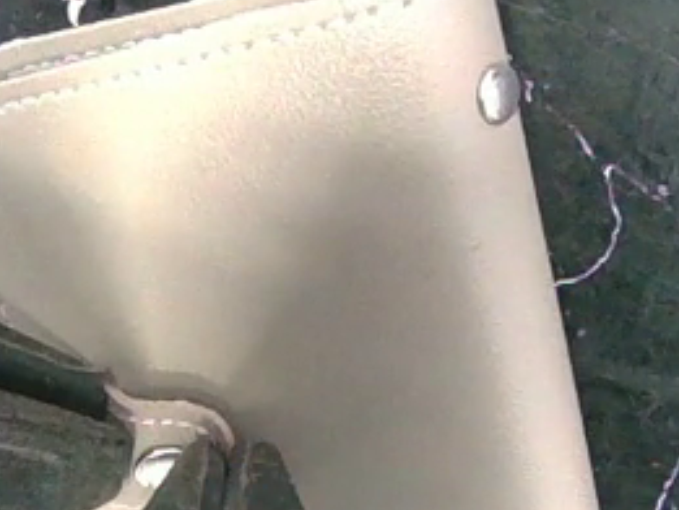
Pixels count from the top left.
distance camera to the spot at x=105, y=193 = 13.9 centimeters
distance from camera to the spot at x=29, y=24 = 15.4 centimeters
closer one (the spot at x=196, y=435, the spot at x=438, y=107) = The spot at x=438, y=107
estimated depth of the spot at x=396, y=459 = 14.2 centimeters
